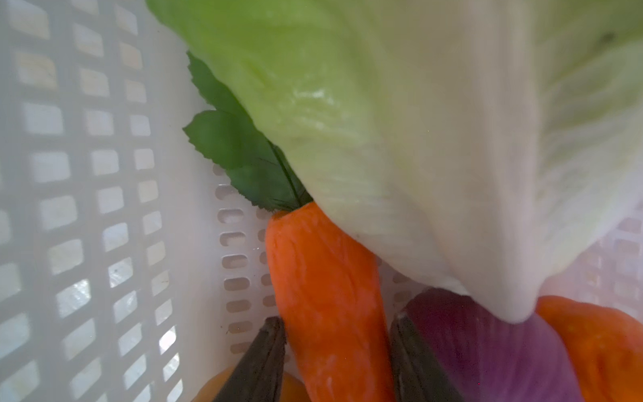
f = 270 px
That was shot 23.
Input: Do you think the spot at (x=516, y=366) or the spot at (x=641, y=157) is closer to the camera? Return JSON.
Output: {"estimate": "spot at (x=641, y=157)"}
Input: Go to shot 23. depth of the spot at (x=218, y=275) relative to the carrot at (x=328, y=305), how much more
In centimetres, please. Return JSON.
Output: {"estimate_cm": 4.4}
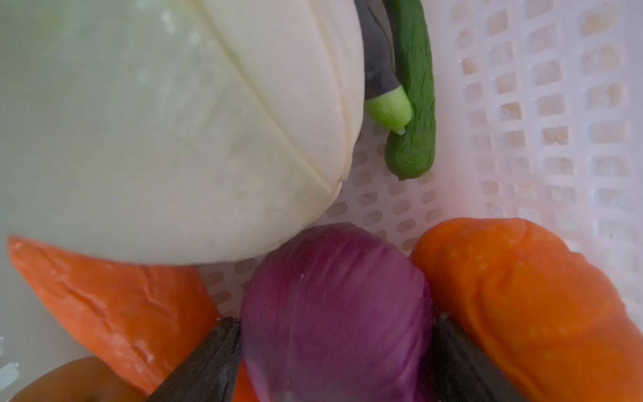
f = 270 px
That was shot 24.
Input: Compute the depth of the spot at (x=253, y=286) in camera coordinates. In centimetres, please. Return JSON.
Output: {"estimate_cm": 9.4}
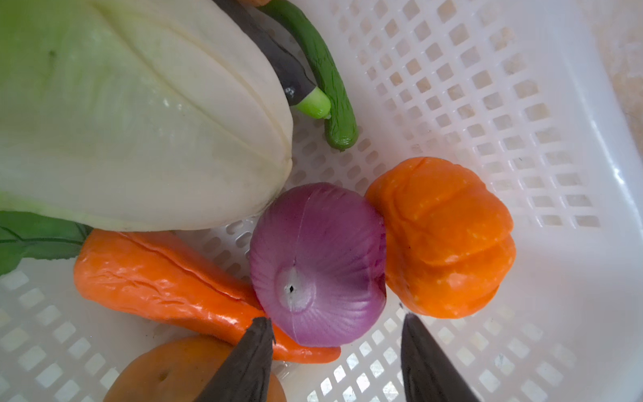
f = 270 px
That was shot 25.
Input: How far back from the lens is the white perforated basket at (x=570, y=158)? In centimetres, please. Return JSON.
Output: {"estimate_cm": 11.1}
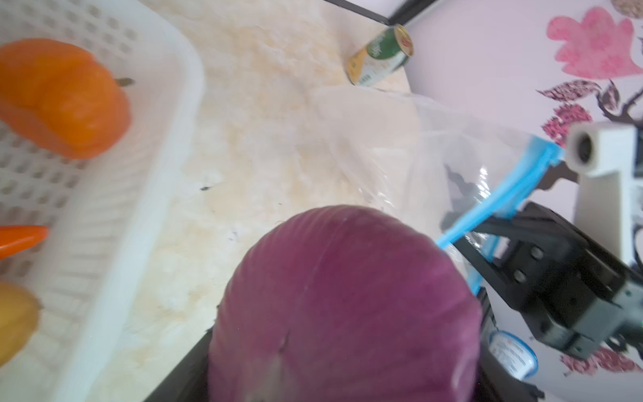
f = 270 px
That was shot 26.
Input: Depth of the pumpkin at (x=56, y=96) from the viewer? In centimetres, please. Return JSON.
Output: {"estimate_cm": 17.1}
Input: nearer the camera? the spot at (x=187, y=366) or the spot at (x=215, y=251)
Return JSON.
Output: {"estimate": "spot at (x=187, y=366)"}
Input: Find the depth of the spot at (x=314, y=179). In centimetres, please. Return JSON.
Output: {"estimate_cm": 40.5}
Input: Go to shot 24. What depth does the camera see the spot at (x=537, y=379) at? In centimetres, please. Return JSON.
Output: {"estimate_cm": 7.2}
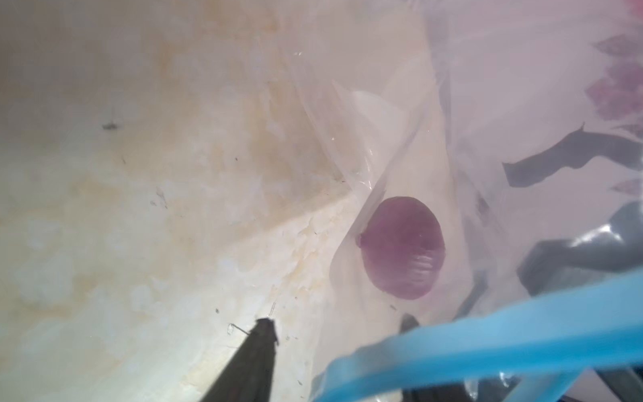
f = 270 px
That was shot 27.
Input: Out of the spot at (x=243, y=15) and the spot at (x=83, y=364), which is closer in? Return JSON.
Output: {"estimate": "spot at (x=83, y=364)"}
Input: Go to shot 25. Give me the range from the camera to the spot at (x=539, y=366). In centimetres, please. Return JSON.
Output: {"estimate_cm": 12.1}
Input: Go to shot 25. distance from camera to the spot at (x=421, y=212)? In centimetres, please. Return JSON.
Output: {"estimate_cm": 11.9}
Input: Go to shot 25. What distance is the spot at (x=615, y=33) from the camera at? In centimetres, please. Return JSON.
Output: {"estimate_cm": 21.9}
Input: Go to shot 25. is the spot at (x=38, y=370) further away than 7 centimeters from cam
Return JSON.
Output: {"estimate": true}
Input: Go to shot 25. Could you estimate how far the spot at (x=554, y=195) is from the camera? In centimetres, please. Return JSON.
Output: {"estimate_cm": 12.2}
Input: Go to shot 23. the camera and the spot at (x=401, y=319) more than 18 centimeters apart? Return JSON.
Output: {"estimate": false}
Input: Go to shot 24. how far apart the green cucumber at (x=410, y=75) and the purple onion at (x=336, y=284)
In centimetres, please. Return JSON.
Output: {"estimate_cm": 8.7}
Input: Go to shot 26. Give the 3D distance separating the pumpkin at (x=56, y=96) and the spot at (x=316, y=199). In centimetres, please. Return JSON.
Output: {"estimate_cm": 28.4}
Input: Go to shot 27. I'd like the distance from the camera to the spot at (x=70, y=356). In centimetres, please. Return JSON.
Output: {"estimate_cm": 18.8}
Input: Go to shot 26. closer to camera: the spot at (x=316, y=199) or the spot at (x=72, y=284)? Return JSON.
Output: {"estimate": "spot at (x=72, y=284)"}
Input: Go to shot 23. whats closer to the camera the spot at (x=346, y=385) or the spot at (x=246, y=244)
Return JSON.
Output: {"estimate": "spot at (x=346, y=385)"}
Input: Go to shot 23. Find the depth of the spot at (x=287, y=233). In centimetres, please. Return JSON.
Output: {"estimate_cm": 8.5}
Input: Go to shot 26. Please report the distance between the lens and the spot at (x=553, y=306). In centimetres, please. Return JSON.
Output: {"estimate_cm": 18.8}
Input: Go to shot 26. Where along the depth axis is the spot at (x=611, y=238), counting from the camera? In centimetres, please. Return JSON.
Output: {"estimate_cm": 17.6}
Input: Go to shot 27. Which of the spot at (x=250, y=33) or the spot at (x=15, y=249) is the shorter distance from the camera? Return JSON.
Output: {"estimate": "spot at (x=15, y=249)"}
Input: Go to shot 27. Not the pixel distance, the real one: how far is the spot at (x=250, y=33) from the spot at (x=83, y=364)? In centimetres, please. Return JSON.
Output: {"estimate_cm": 28.9}
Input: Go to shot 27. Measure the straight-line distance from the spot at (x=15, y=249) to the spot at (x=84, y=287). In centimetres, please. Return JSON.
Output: {"estimate_cm": 4.1}
